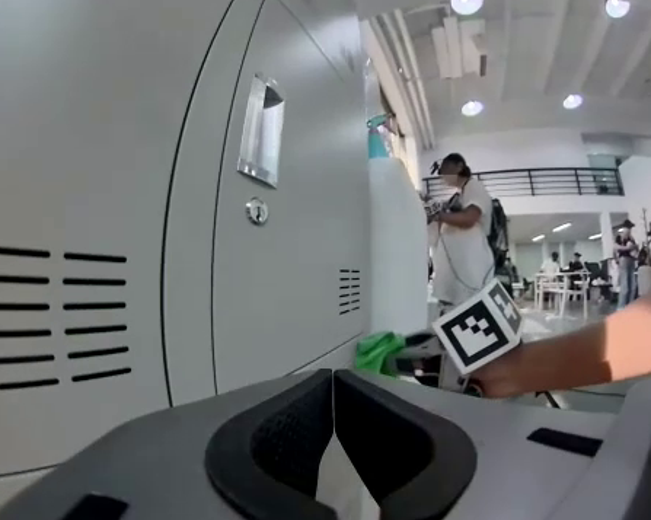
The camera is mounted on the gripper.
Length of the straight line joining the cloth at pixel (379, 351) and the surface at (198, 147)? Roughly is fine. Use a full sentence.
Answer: The cloth at pixel (379, 351) and the surface at (198, 147) are 30 cm apart.
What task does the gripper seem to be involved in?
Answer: Possibly opening or closing a locker
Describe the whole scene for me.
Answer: A dark gripper is in front of grey metal lockers with vent slots, a recessed handle and a lock. On the right, an arm reaches in beside a cube with black and white marker patterns, and a person in a light top stands behind it. The background is a bright, high-ceilinged room with a railed balcony, white tables and several other people.
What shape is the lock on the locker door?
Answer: The lock on the locker door is round.
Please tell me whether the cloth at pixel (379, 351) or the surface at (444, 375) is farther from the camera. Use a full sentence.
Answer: Of the cloth at pixel (379, 351) and the surface at (444, 375), the one with the larger depth is the cloth at pixel (379, 351).
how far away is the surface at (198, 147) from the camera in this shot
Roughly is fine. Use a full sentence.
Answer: The distance between the lens and the surface at (198, 147) is 12 cm.
